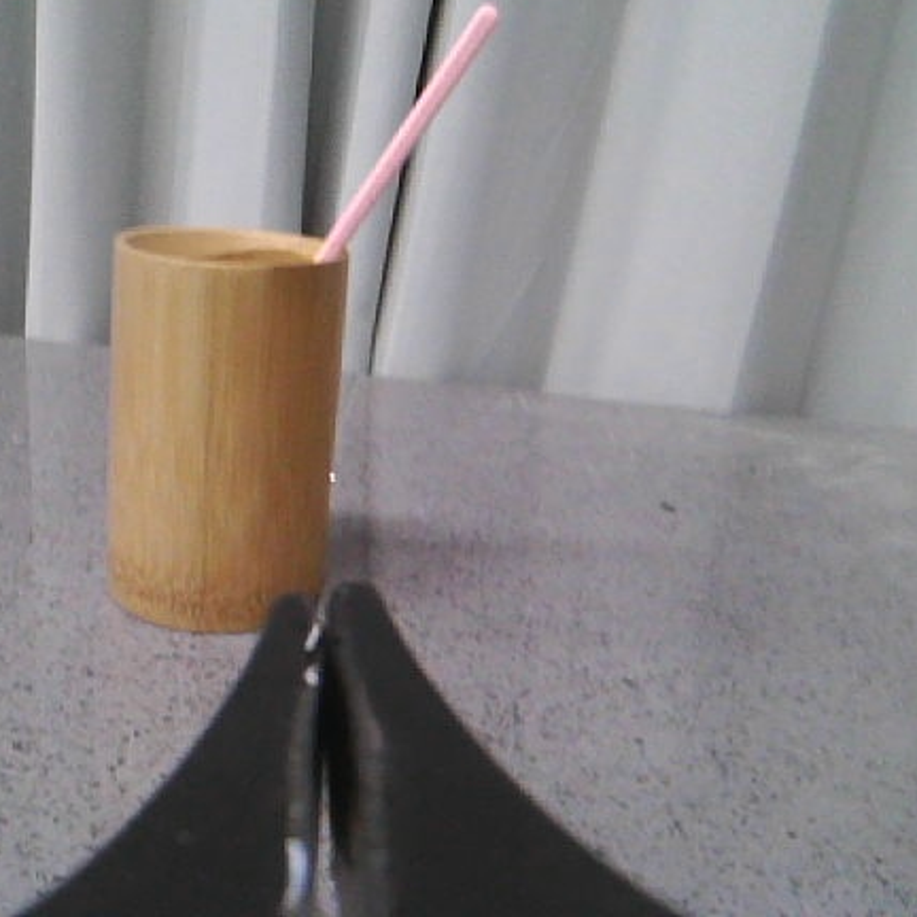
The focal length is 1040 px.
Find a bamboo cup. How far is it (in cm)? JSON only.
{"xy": [228, 321], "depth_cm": 32.1}
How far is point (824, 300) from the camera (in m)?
0.693
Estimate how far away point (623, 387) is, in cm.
71.5
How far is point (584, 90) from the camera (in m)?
0.676
